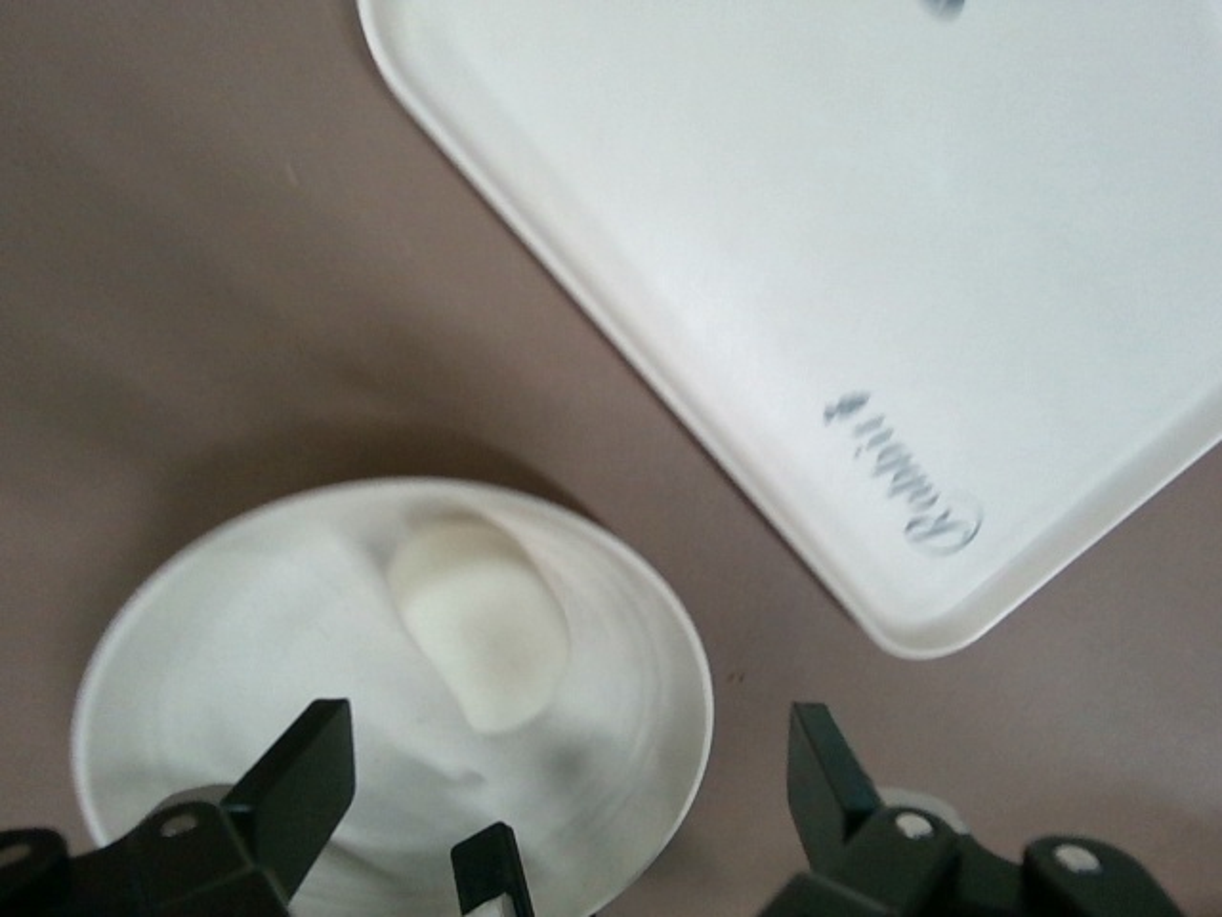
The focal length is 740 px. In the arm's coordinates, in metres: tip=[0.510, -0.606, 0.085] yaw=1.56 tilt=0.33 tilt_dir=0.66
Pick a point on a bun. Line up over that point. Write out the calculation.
Bun: pixel (478, 621)
Going straight down, the gripper lands at: (532, 579)
Gap right in the picture ≈ -0.019 m
Gap up in the picture ≈ -0.011 m
Picture right, in the arm's axes = (cos(yaw), sin(yaw)) = (cos(1.56), sin(1.56)) = (0.011, 1.000)
Picture up, in the arm's axes = (-sin(yaw), cos(yaw)) = (-1.000, 0.011)
Move = gap right × picture right + gap up × picture up = -0.019 × (0.011, 1.000) + (-0.011) × (-1.000, 0.011) = (0.011, -0.019) m
Target = tip + move = (0.510, -0.606) + (0.011, -0.019) = (0.521, -0.625) m
Distance to move = √(0.011² + (-0.019)²) = 0.022 m
Lined up before the move (within 0.02 m)? 0.022 ≥ 0.02, so no
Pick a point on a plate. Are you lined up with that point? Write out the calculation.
Plate: pixel (631, 650)
Going straight down, the gripper lands at: (532, 579)
Gap right in the picture ≈ 0.032 m
Gap up in the picture ≈ -0.036 m
Picture right, in the arm's axes = (cos(yaw), sin(yaw)) = (cos(1.56), sin(1.56)) = (0.011, 1.000)
Picture up, in the arm's axes = (-sin(yaw), cos(yaw)) = (-1.000, 0.011)
Move = gap right × picture right + gap up × picture up = 0.032 × (0.011, 1.000) + (-0.036) × (-1.000, 0.011) = (0.036, 0.032) m
Target = tip + move = (0.510, -0.606) + (0.036, 0.032) = (0.546, -0.574) m
Distance to move = √(0.036² + 0.032²) = 0.048 m
Lined up (within 0.02 m)? 0.048 ≥ 0.02, so no
